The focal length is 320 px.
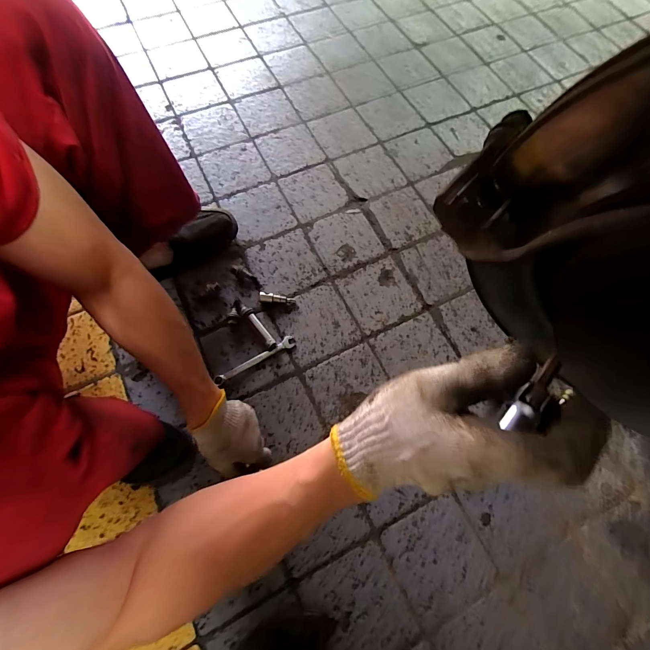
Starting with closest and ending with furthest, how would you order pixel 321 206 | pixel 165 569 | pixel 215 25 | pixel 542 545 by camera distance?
1. pixel 165 569
2. pixel 542 545
3. pixel 321 206
4. pixel 215 25

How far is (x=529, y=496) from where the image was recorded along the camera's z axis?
0.565m

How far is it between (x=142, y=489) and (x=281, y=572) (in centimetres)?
27.7

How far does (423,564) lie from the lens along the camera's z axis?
53.2 centimetres

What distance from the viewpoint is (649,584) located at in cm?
53.1

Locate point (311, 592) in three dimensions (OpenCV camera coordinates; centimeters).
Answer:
(-2.2, 42.9, 51.4)

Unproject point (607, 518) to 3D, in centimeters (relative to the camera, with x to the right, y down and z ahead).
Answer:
(49.5, 33.8, 56.2)

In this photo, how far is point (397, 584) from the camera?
51.9 centimetres

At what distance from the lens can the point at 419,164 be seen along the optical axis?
0.841 m

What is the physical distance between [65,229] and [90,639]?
312 millimetres

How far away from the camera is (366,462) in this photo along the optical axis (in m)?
0.220

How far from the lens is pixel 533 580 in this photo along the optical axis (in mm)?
530

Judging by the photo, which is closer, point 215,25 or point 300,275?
point 300,275

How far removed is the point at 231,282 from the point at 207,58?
80.9 cm

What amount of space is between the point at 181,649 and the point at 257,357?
45.8 cm

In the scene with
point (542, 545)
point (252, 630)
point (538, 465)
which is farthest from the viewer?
point (542, 545)

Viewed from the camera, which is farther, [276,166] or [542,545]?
[276,166]

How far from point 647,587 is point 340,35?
152.9 cm

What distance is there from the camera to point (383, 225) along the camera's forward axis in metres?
0.770

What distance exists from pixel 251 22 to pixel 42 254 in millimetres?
1200

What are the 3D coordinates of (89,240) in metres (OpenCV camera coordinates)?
(-0.224, -0.081, 0.306)

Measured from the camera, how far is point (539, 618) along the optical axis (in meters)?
0.512

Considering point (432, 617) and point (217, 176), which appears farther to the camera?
point (217, 176)
